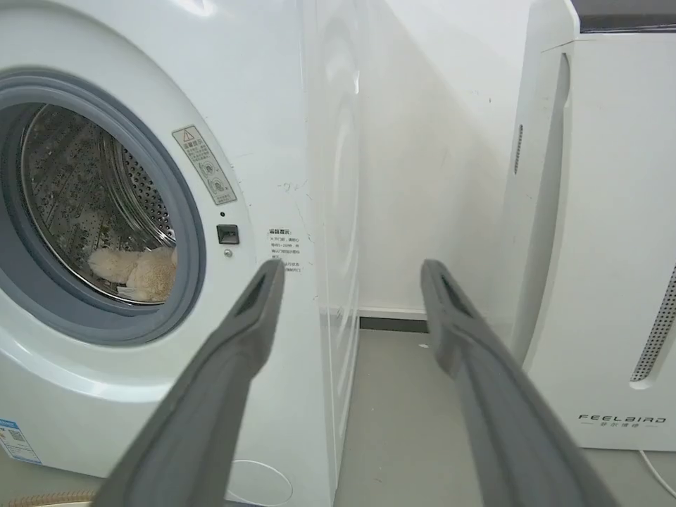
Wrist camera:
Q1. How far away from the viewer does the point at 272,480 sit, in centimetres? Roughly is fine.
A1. 51 centimetres

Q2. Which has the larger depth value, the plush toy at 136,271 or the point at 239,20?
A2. the plush toy at 136,271

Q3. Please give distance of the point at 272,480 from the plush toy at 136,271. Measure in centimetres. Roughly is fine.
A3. 39 centimetres

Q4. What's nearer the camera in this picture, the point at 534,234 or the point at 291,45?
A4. the point at 291,45

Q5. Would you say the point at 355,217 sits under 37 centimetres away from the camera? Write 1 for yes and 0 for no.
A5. 0

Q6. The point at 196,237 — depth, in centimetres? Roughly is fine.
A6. 39 centimetres

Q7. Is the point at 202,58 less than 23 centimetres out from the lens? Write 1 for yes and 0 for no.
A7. 0

